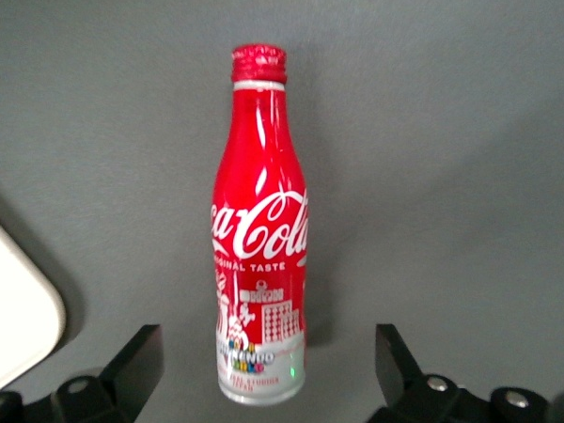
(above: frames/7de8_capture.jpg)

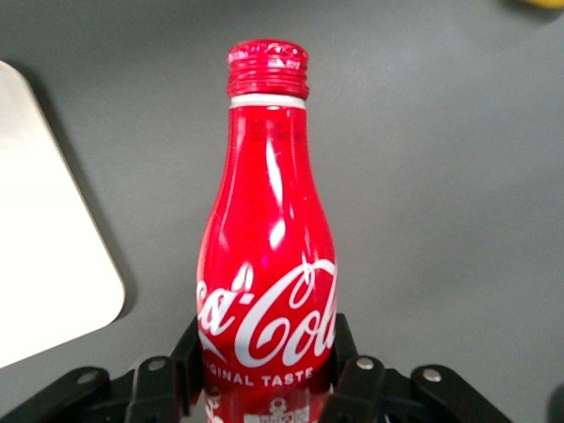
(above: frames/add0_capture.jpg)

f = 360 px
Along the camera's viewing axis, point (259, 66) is 11.4 cm out.
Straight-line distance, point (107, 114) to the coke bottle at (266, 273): 30.1 cm.
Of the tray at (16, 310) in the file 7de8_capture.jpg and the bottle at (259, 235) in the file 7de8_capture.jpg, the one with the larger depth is the tray.
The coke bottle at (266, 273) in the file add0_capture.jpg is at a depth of 11.0 cm.
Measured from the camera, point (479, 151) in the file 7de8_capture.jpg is 21.6 cm away.
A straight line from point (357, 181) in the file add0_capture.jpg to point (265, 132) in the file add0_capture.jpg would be 25.2 cm long.
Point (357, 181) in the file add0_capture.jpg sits 35.4 cm from the camera.
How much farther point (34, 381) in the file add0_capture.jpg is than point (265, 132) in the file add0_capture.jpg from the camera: 25.6 cm.
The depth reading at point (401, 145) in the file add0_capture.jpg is 35.1 cm.
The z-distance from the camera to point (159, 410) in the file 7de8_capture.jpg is 25.2 cm.
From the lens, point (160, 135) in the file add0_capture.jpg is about 34.4 cm away.
